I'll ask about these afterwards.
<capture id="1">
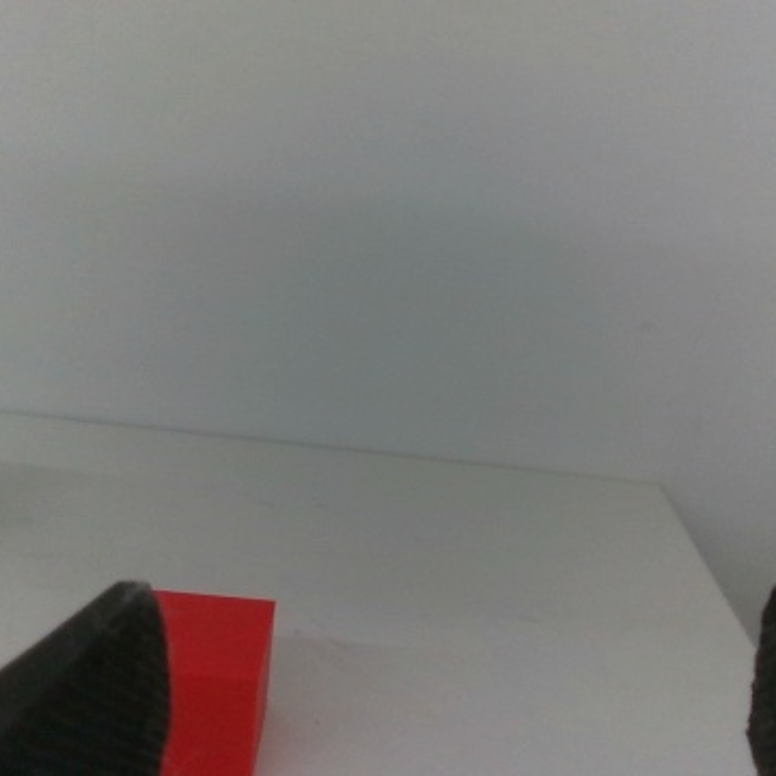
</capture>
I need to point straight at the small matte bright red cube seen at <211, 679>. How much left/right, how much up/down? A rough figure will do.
78 millimeters left / 143 millimeters down
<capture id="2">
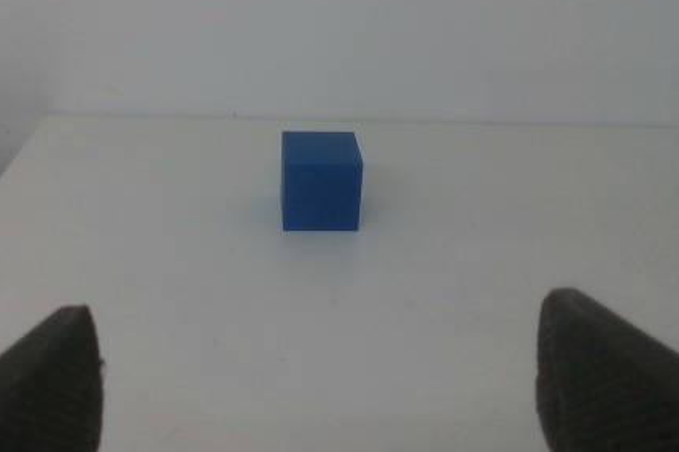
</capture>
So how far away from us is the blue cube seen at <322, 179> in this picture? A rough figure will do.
469 millimeters
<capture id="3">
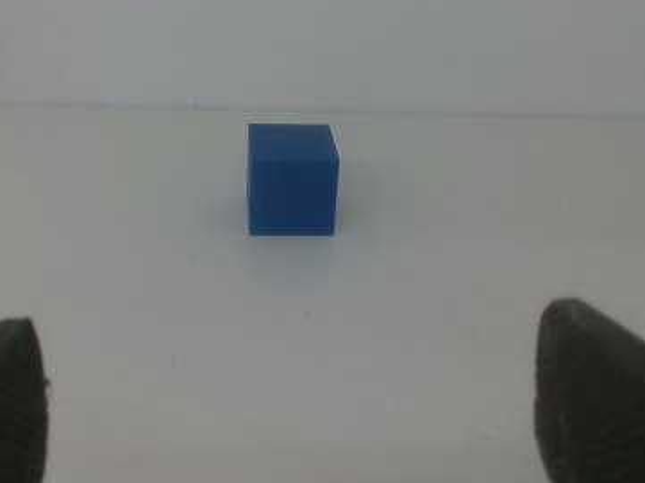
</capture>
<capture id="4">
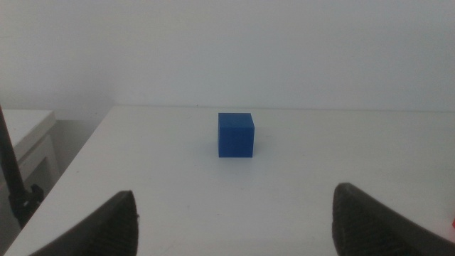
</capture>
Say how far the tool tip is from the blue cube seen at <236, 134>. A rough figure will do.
351 millimeters
